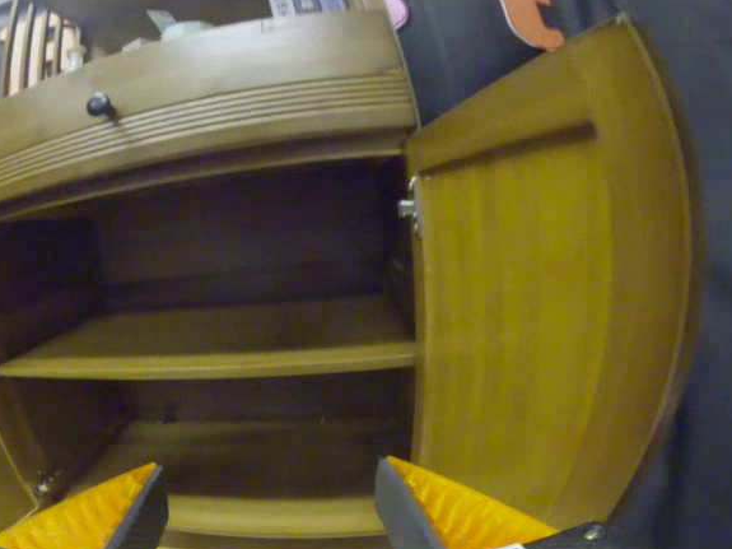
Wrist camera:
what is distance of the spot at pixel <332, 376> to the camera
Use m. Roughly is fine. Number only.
0.77

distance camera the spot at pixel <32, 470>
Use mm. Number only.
368

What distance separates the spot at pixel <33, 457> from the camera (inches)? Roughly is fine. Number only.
15

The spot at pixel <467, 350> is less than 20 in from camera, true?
Yes

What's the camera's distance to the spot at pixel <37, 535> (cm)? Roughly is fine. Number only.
6

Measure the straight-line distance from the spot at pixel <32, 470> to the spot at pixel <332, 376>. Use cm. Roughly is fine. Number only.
57

